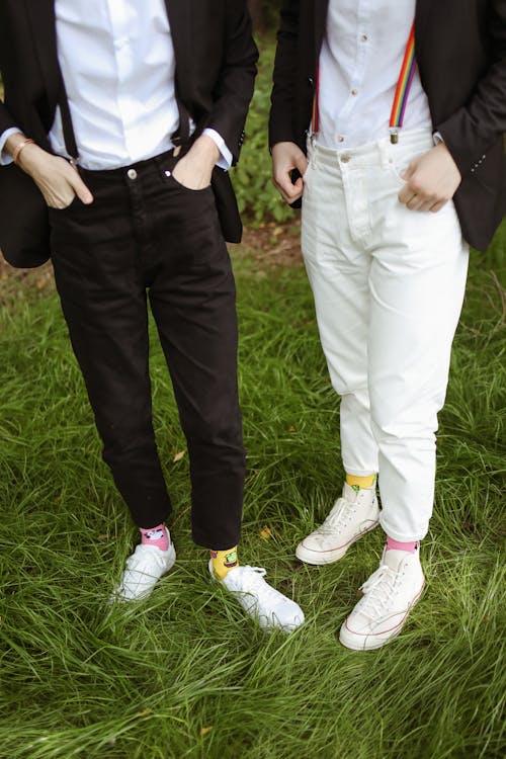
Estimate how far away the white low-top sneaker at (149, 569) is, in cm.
243.6
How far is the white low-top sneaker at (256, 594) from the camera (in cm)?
231.2
